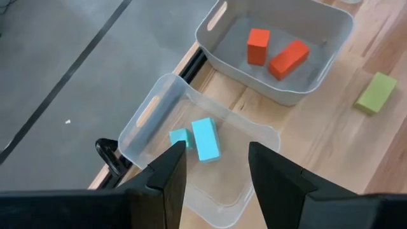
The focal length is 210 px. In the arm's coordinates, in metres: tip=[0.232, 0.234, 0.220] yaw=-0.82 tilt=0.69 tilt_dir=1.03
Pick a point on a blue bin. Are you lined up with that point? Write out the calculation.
Blue bin: at (149, 111)
Spot straight below the gripper: (244, 172)
Gap right in the image ≈ -0.138 m
Gap up in the image ≈ 0.091 m
Image right, in the arm's axes = (cos(yaw), sin(yaw)) = (cos(-0.82), sin(-0.82)) = (0.682, -0.731)
Image up, in the arm's axes = (-sin(yaw), cos(yaw)) = (0.731, 0.682)
Move = gap right × image right + gap up × image up = -0.138 × (0.682, -0.731) + 0.091 × (0.731, 0.682) = (-0.028, 0.163) m
New position = tip + move = (0.232, 0.234) + (-0.028, 0.163) = (0.204, 0.397) m
Length of the move = √((-0.028)² + 0.163²) = 0.165 m
Lined up (within 0.02 m)? 0.165 ≥ 0.02, so no
